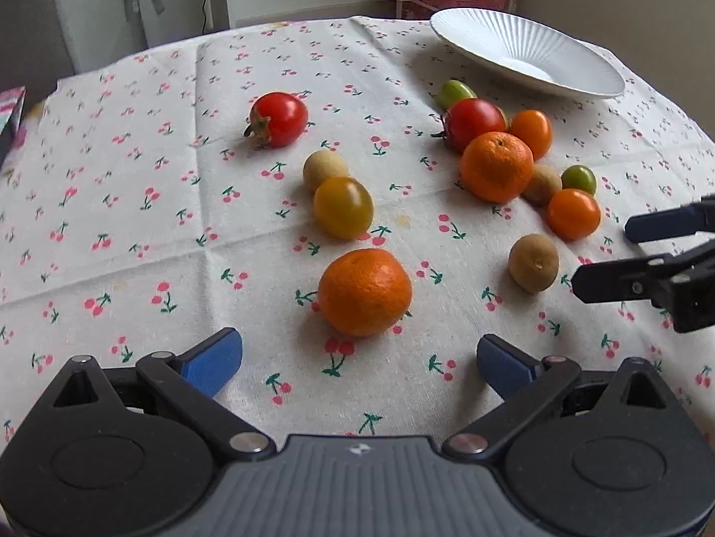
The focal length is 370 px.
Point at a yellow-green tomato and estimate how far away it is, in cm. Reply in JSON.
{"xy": [341, 201], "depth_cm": 17.6}
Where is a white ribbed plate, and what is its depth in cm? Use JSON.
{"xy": [524, 50], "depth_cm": 35.7}
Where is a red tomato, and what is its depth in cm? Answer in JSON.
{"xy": [277, 116], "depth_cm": 21.8}
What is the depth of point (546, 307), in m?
0.167
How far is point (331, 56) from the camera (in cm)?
32.6
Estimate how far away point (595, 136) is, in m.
0.275
